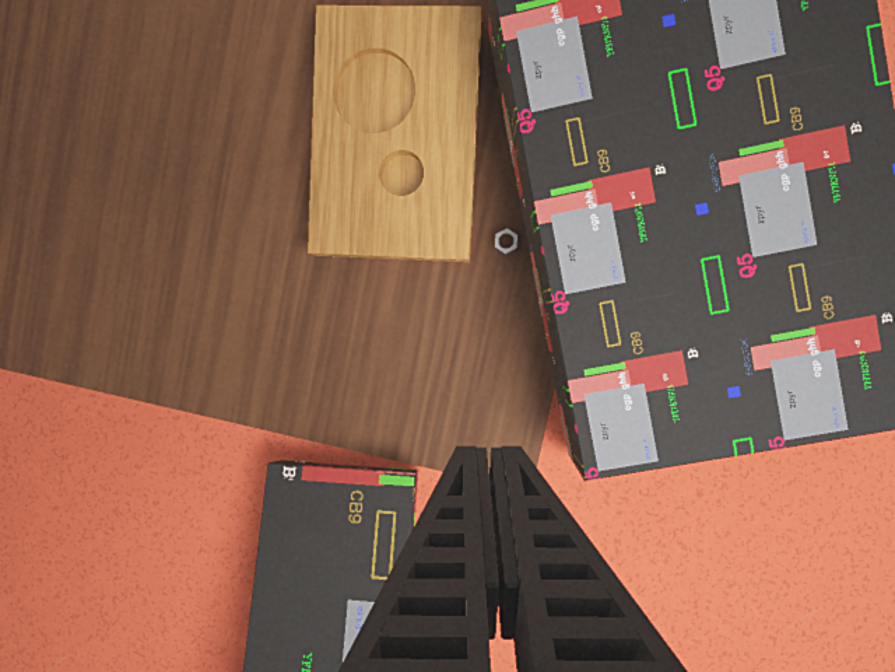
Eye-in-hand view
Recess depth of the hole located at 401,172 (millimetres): 7 mm
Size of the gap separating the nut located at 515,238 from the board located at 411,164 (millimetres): 11 mm
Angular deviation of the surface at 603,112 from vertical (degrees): 90°
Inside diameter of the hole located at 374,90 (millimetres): 36 mm
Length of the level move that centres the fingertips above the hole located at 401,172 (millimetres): 102 mm
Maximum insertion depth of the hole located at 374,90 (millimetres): 4 mm
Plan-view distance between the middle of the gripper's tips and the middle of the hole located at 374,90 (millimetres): 139 mm
